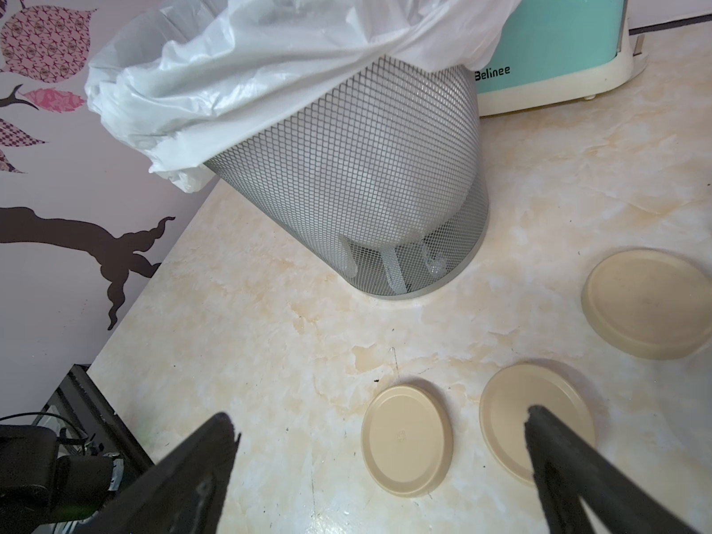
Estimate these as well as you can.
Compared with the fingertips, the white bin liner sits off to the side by 73 millimetres left.
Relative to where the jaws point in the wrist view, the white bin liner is 97 millimetres up.
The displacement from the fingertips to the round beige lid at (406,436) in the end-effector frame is 23 millimetres right, 175 millimetres down and 116 millimetres forward.
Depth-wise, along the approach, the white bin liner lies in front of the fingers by 81 millimetres.
